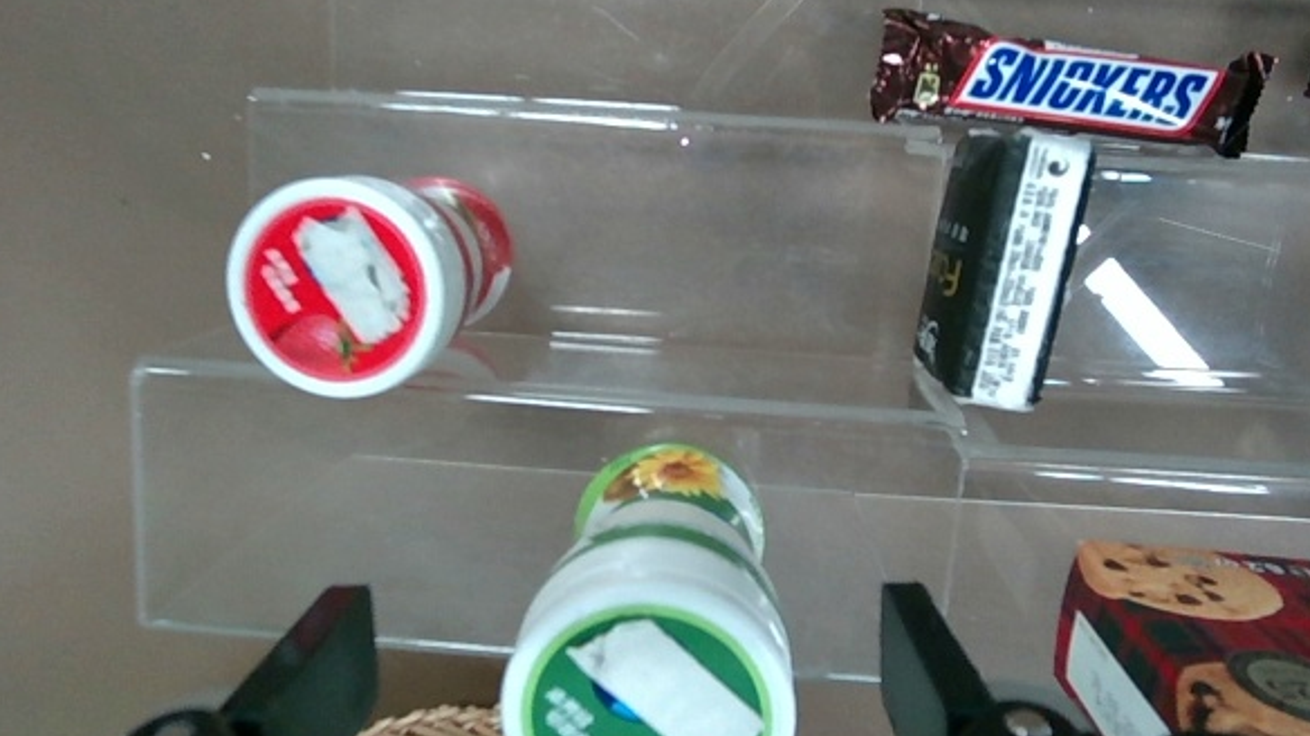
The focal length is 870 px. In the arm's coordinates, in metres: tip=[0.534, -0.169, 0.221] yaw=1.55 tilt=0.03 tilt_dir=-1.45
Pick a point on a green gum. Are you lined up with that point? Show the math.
Green gum: pixel (649, 678)
Going straight down, the gripper lands at: (634, 580)
Error right in the picture ≈ 0.002 m
Error up in the picture ≈ -0.015 m
Picture right, in the arm's axes = (cos(yaw), sin(yaw)) = (cos(1.55), sin(1.55)) = (0.021, 1.000)
Picture up, in the arm's axes = (-sin(yaw), cos(yaw)) = (-1.000, 0.021)
Move = error right · picture right + error up · picture up = 0.002 · (0.021, 1.000) + (-0.015) · (-1.000, 0.021) = (0.015, 0.002) m
Target = tip + move = (0.534, -0.169) + (0.015, 0.002) = (0.549, -0.167) m
Distance to move = √(0.015² + 0.002²) = 0.015 m
Lined up (within 0.02 m)? 0.015 < 0.02, so yes
